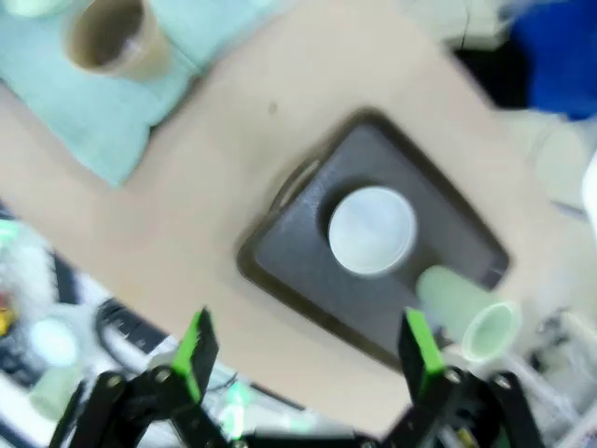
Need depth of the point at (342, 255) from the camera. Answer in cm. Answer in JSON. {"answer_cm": 43.4}
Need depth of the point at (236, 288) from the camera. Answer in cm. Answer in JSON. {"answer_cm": 47.7}
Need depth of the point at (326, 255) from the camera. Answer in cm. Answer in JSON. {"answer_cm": 47.9}
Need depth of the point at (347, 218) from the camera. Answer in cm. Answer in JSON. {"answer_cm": 45.1}
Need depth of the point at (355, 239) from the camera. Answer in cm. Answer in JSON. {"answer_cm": 46.2}
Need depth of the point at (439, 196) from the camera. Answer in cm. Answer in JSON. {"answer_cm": 48.2}
